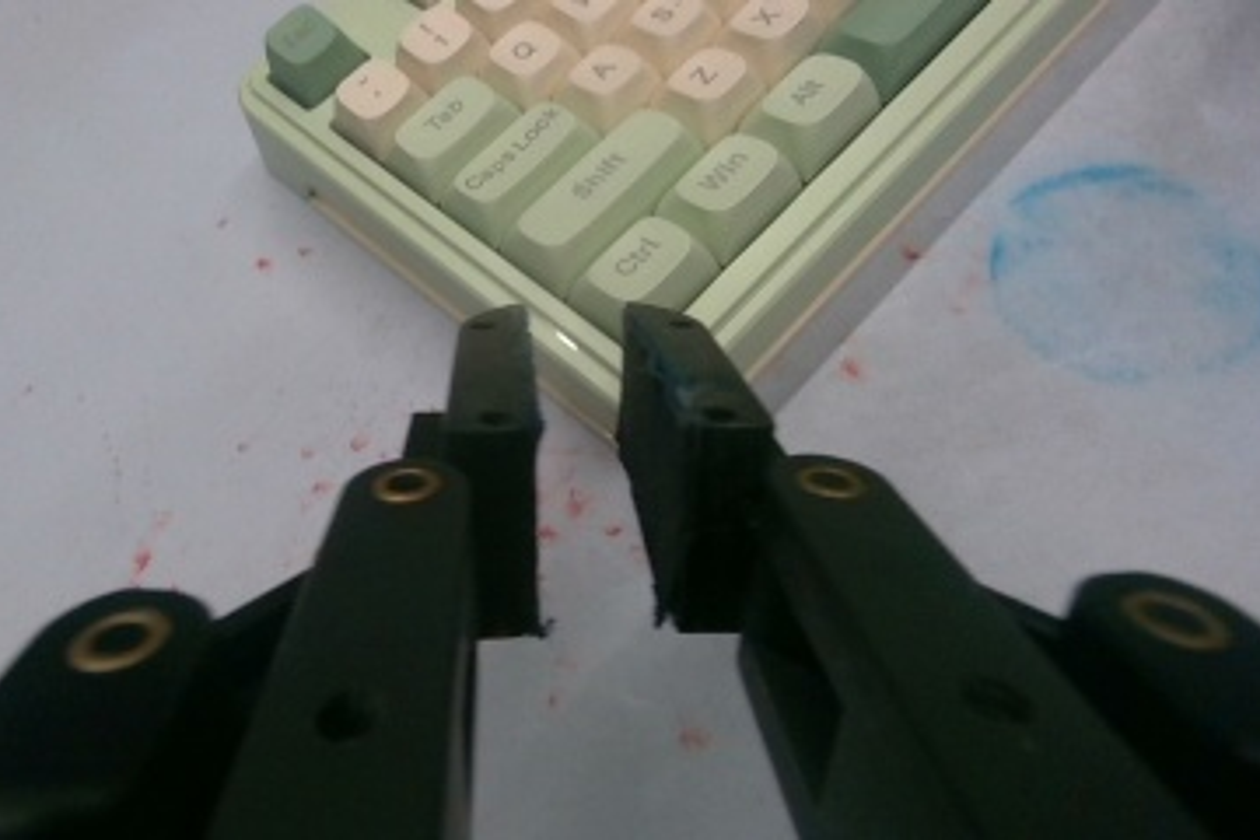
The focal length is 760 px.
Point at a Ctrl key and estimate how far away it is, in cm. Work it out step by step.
Location: (656, 271)
Opposite edges: (600, 324), (687, 238)
Size in the image = sqrt((687 - 600)^2 + (324 - 238)^2) = 122 px
Physical size ≈ 2.1 cm
Distance = focal length * physical size / size in the image = 760 * 2.1 / 122 = 13.1 cm
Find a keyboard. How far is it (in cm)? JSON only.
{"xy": [701, 159], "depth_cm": 14.1}
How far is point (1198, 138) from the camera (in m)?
0.148
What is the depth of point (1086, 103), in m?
0.158
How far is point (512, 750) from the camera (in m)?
0.131
